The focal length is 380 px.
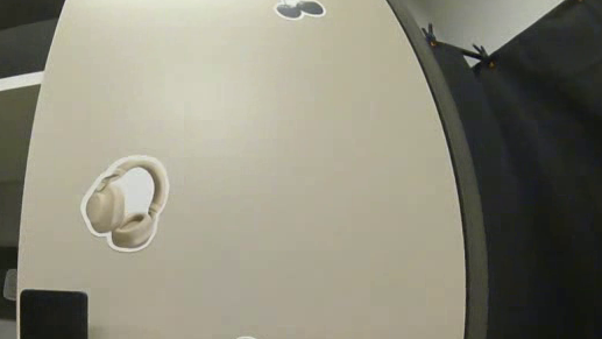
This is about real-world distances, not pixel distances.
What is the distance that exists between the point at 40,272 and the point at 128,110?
116 millimetres

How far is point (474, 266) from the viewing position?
214 millimetres

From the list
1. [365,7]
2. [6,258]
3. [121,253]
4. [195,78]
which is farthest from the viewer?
[6,258]

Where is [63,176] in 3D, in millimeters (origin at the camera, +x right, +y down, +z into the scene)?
(-126, 0, 172)

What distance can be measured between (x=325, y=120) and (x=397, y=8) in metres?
0.173

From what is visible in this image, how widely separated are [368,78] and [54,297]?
0.236m

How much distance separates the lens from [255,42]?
242mm

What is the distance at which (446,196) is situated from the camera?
8.92 inches

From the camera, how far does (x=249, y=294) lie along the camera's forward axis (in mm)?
172

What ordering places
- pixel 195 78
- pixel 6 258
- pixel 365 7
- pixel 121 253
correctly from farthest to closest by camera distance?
pixel 6 258 → pixel 365 7 → pixel 195 78 → pixel 121 253

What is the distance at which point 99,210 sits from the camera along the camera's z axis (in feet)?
0.556

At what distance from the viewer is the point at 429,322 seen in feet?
0.629

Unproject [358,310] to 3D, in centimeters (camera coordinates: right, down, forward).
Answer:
(3.4, 8.0, 18.3)

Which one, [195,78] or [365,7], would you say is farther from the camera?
[365,7]

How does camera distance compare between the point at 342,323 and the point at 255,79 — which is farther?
the point at 255,79

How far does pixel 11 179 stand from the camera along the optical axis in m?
0.428

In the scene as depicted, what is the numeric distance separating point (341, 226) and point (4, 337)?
50.1 centimetres

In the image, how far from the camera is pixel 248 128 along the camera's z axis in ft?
0.688

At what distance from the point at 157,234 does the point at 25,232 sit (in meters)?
0.075

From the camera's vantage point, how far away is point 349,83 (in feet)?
0.798

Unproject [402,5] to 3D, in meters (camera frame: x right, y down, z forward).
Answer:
(0.107, -0.172, 0.306)

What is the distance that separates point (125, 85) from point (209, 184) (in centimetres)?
9.1

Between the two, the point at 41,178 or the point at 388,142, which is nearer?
the point at 41,178
